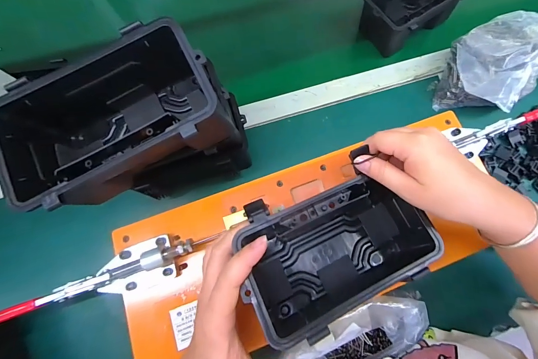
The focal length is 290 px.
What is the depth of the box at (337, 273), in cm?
28.6
